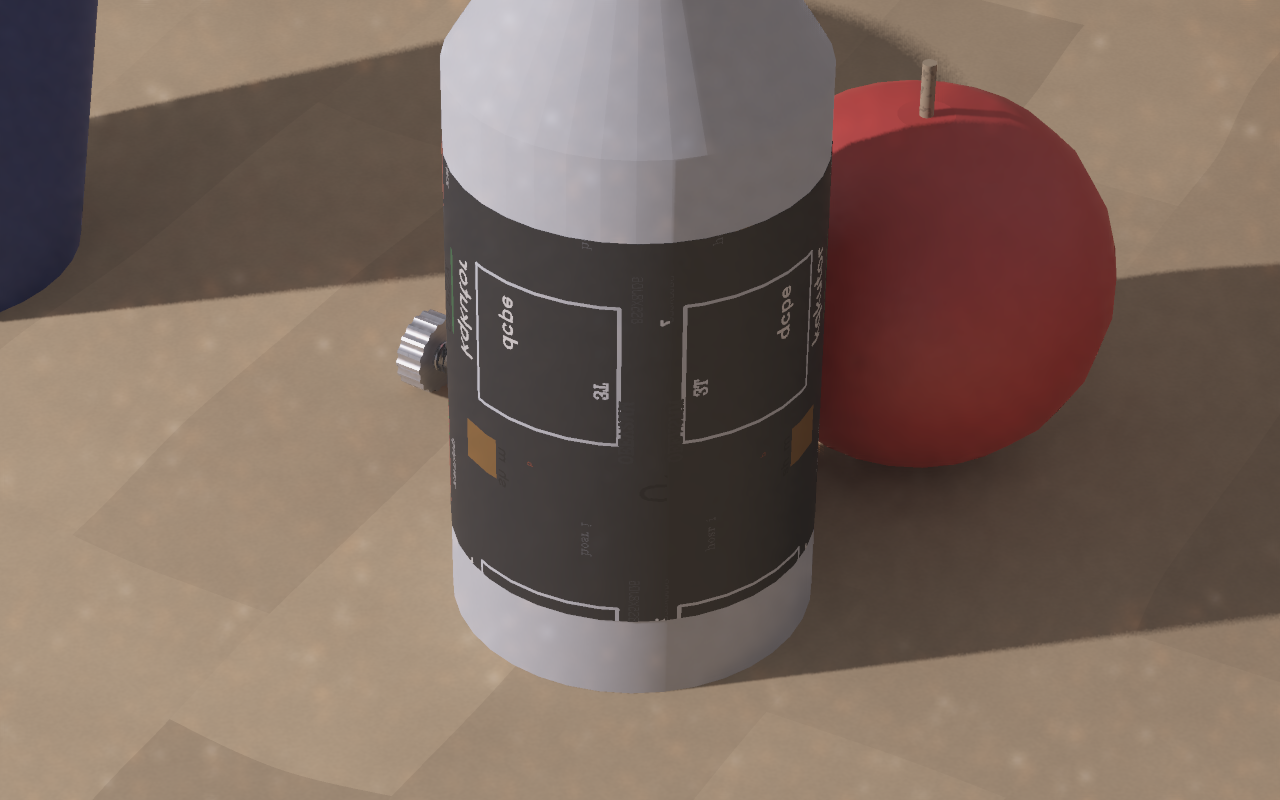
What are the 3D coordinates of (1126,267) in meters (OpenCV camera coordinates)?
(0.094, -0.026, 0.693)

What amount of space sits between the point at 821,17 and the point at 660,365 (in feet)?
0.79

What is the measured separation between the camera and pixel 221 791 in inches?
22.26

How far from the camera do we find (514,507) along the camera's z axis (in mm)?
573

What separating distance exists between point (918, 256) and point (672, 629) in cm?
7.6

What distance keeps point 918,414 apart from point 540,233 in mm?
96

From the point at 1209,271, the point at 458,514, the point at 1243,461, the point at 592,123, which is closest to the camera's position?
the point at 592,123

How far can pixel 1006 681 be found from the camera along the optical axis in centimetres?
59.0

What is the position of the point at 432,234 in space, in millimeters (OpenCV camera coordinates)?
(-41, -32, 700)

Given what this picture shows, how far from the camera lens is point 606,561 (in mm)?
571

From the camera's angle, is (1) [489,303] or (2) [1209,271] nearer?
(1) [489,303]

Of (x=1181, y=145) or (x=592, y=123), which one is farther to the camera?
(x=1181, y=145)

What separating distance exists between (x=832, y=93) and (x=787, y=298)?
32 millimetres

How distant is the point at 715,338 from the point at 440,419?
0.11 m

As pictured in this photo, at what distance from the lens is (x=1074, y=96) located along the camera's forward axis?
74.7 centimetres

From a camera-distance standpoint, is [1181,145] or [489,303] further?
[1181,145]

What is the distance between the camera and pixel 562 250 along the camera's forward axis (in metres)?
0.54

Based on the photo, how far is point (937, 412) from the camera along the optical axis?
60.6 cm

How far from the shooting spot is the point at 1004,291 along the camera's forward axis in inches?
23.59

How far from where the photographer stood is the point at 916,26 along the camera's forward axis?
2.529ft

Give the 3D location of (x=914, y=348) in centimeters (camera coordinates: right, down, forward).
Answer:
(4.6, -0.9, 60.0)

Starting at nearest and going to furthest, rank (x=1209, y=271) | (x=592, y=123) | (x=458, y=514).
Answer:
(x=592, y=123) → (x=458, y=514) → (x=1209, y=271)

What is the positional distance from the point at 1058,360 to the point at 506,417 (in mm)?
104
